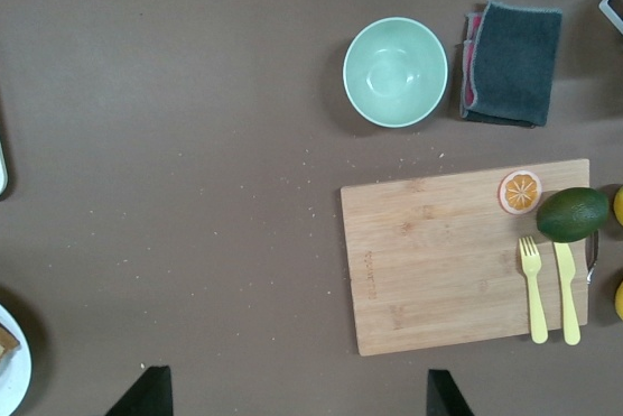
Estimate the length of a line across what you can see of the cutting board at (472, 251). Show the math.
Real size ≈ 23.7 cm
Edges: (464, 173), (482, 339)
Size in pixels = √((482 - 464)² + (339 - 173)²) = 167 px
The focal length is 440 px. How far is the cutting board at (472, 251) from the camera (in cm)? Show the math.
Depth = focal length · real size / size in pixels = 440 · 23.7 / 167 = 62.4 cm
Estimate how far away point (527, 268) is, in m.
0.583
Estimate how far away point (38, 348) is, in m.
0.600
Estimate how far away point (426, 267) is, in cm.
58.6
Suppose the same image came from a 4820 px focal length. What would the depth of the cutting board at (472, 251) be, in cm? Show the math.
Depth = focal length · real size / size in pixels = 4820 · 23.7 / 167 = 684.0 cm
